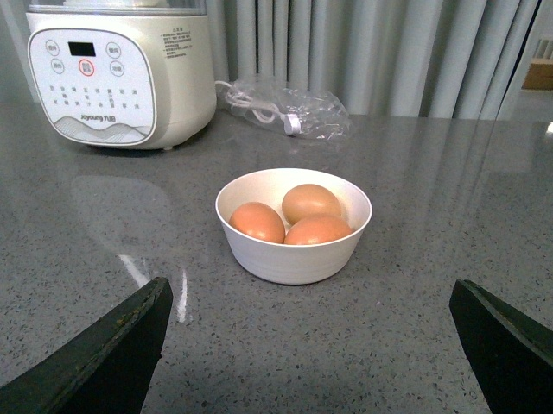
The approach-axis offset between the TCP and the bowl at (x=294, y=254) is 10 centimeters.
